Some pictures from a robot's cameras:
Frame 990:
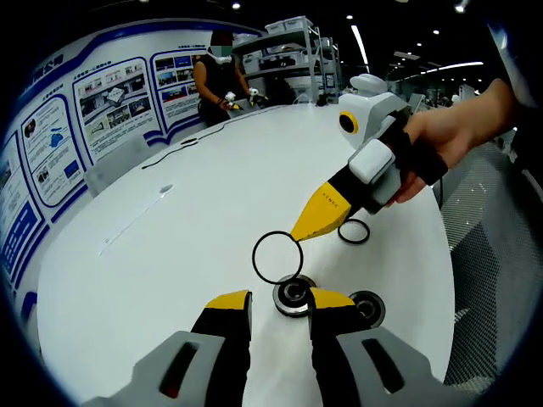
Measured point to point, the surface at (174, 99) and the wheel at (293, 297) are 8.3ft apart.
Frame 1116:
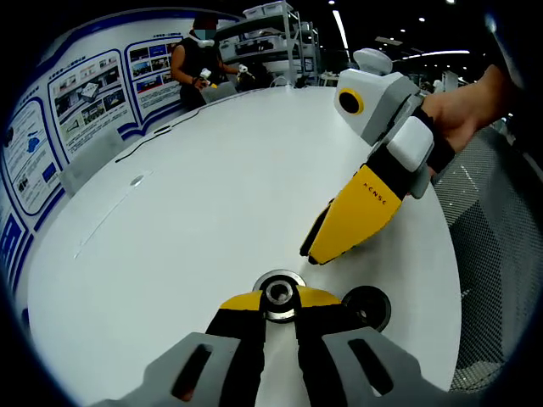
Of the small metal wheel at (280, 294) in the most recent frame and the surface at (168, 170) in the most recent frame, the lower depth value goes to the small metal wheel at (280, 294) in the most recent frame.
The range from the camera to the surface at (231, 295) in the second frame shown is 0.5ft.
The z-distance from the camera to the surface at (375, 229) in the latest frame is 0.3ft.
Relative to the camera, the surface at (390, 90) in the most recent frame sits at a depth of 0.3ft.
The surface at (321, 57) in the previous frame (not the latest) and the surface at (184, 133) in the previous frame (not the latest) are 7.9ft apart.
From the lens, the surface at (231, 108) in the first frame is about 4.3ft away.
